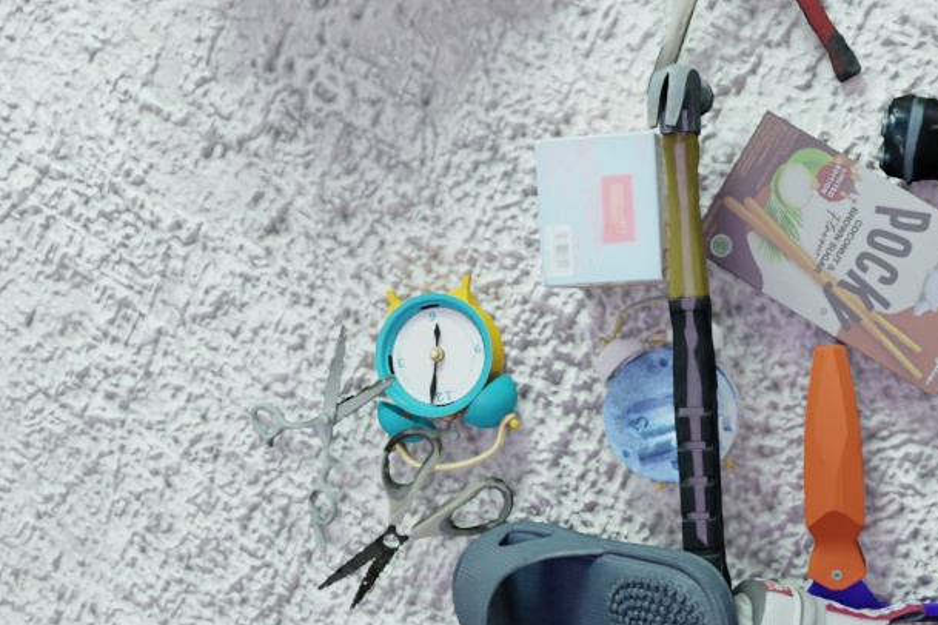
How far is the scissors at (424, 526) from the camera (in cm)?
96.6
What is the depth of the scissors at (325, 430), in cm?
97.7
